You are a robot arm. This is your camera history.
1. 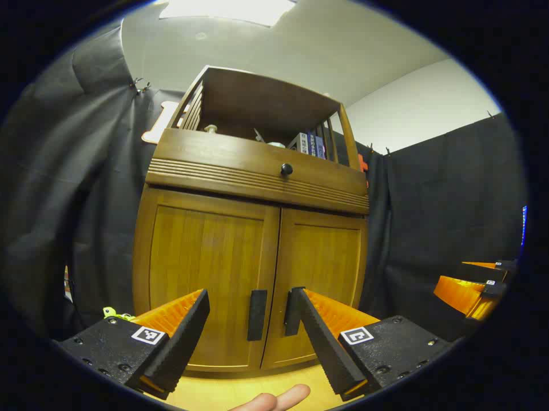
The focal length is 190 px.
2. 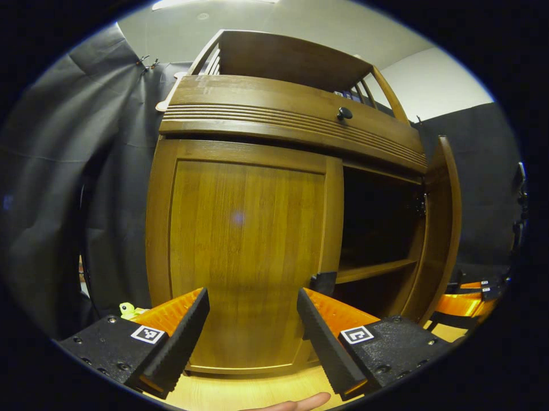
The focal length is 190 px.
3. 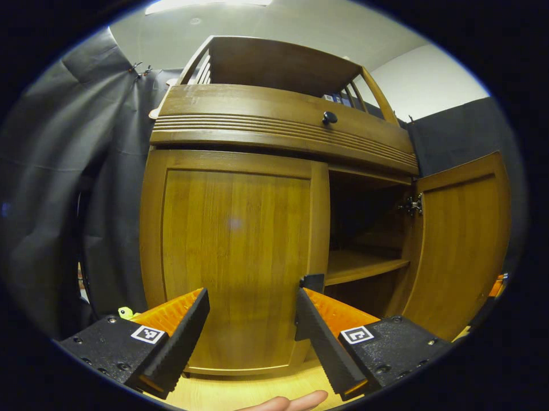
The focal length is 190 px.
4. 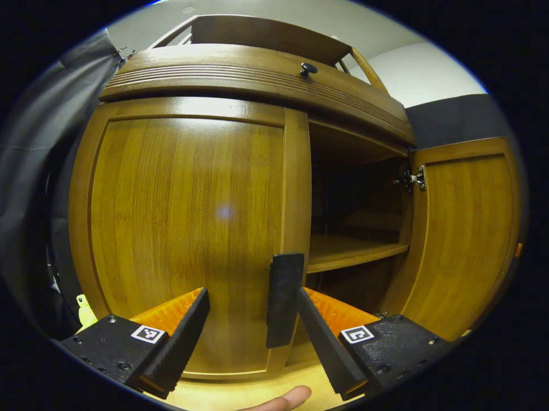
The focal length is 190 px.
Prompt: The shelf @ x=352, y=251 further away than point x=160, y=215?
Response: yep

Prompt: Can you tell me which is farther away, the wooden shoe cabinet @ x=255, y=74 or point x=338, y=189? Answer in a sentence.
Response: The farther one is point x=338, y=189.

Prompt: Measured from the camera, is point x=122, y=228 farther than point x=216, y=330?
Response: nope

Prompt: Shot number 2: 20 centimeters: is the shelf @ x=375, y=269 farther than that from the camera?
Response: yep

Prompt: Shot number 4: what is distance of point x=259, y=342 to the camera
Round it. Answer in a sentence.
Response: I'd say 17 centimeters.

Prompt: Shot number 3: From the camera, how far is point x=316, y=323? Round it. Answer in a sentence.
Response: The camera is 9 centimeters from point x=316, y=323.

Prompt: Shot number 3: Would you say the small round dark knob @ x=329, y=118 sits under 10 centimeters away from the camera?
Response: nope

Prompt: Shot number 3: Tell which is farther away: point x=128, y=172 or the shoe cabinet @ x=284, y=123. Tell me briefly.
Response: Point x=128, y=172, by depth.

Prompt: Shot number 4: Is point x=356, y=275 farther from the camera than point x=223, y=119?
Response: yep

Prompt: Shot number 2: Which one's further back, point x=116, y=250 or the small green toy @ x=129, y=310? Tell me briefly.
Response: Probably point x=116, y=250.

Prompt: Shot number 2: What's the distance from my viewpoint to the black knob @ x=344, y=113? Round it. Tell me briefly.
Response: 24 centimeters.

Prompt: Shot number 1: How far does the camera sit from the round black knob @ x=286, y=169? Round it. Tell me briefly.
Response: Looks like 36 centimeters.

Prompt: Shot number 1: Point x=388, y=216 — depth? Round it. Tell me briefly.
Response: Approximately 112 centimeters.

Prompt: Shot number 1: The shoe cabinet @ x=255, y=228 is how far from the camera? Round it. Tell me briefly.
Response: Around 34 centimeters.

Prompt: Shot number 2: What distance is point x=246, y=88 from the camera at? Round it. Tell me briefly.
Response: Approximately 23 centimeters.

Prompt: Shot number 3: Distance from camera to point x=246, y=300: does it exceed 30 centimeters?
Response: nope

